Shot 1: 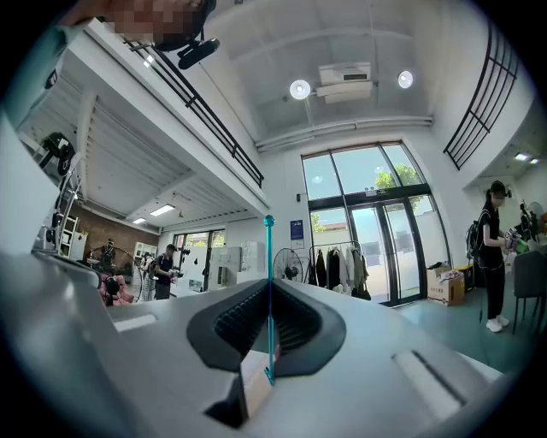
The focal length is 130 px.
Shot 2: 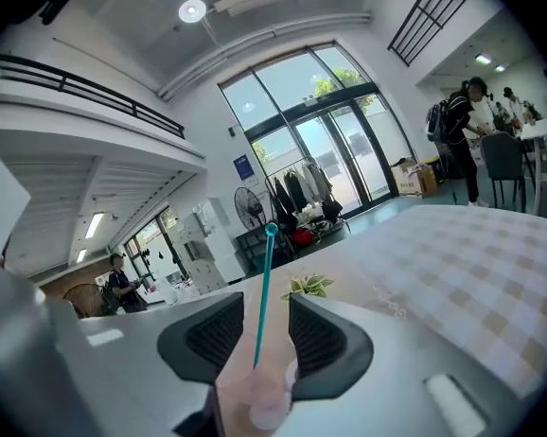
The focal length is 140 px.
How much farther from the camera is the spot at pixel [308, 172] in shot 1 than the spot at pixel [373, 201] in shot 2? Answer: 0.70 m.
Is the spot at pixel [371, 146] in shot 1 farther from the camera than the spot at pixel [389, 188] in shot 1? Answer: Yes.
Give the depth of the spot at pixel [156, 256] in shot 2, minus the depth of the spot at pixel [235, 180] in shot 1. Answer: 1.25 m.
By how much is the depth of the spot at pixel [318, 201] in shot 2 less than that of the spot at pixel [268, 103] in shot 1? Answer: 0.71 m.
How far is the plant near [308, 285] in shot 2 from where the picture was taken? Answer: Around 0.25 m.
